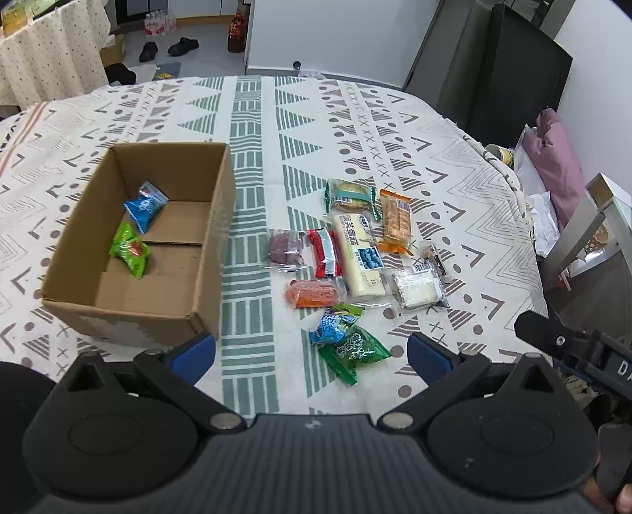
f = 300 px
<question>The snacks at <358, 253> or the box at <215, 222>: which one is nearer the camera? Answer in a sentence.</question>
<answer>The closer one is the box.</answer>
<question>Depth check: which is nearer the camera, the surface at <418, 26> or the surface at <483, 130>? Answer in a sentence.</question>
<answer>The nearer one is the surface at <483, 130>.</answer>
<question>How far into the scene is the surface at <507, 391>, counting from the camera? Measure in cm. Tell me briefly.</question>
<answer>Looks like 6.1 cm.</answer>
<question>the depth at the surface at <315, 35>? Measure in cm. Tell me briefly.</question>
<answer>Estimated at 118.2 cm.</answer>
